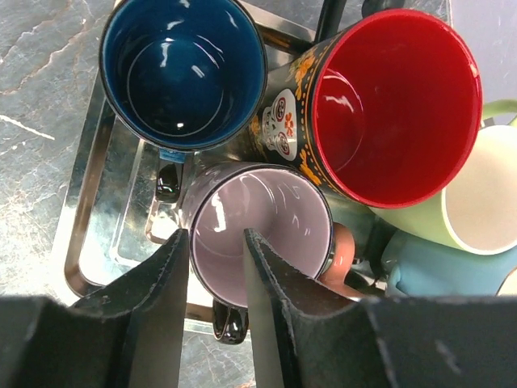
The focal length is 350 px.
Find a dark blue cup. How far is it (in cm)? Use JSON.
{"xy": [182, 46], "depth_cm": 25.5}
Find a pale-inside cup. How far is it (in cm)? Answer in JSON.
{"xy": [496, 193], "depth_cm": 24.3}
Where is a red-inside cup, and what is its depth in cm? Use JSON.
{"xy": [398, 100], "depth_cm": 24.4}
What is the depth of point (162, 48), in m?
0.252
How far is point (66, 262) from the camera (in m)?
0.263
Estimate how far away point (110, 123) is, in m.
0.258
